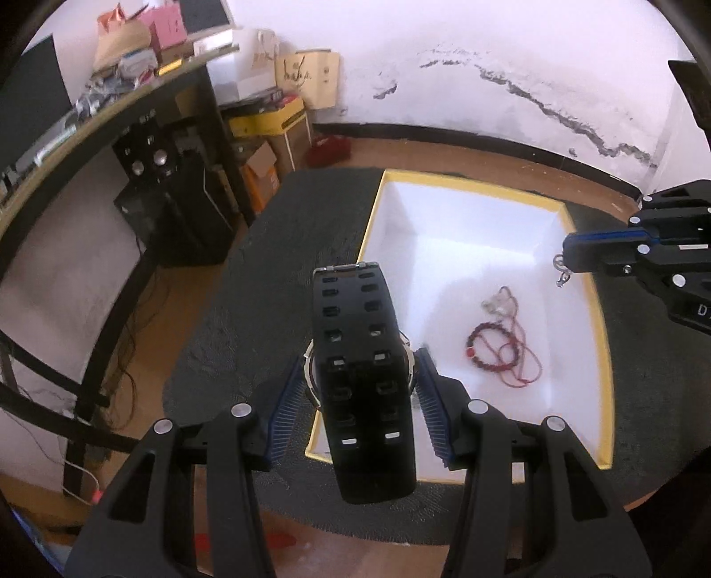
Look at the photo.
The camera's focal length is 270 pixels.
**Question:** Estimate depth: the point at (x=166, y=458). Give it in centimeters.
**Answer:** The depth is 5.0 cm.

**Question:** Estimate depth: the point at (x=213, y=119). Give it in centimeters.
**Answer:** The depth is 60.2 cm.

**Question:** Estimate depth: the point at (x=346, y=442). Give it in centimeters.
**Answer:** The depth is 8.2 cm.

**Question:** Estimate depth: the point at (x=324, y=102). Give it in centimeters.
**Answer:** The depth is 118.2 cm.

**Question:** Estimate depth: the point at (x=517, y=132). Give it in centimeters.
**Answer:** The depth is 118.4 cm.

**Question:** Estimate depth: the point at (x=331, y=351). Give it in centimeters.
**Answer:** The depth is 8.7 cm.

